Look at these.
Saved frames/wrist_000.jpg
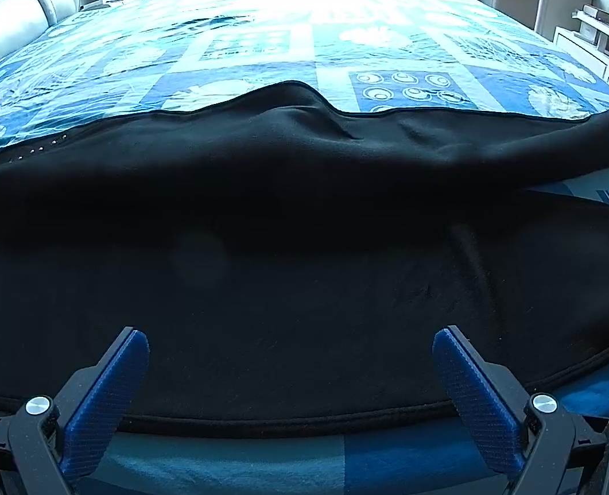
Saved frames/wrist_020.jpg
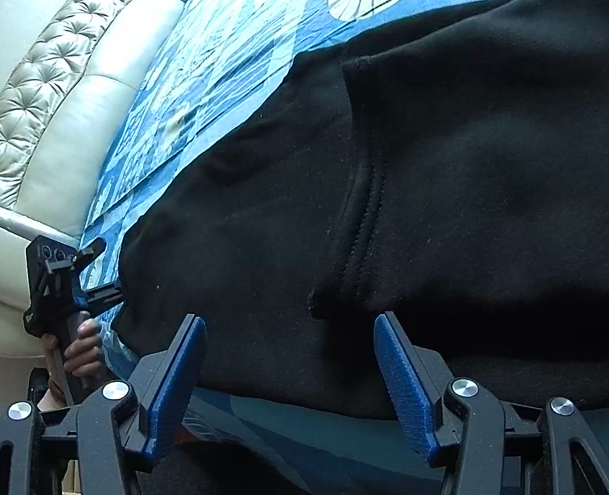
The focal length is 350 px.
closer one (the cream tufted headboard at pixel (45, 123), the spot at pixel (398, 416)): The spot at pixel (398, 416).
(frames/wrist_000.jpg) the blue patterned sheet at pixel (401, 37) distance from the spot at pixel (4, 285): 66.4 centimeters.
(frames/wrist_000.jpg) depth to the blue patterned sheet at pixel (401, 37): 53.4 centimeters.
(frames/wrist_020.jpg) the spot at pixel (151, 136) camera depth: 67.8 centimeters.
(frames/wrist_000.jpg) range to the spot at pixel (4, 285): 18.7 centimeters.
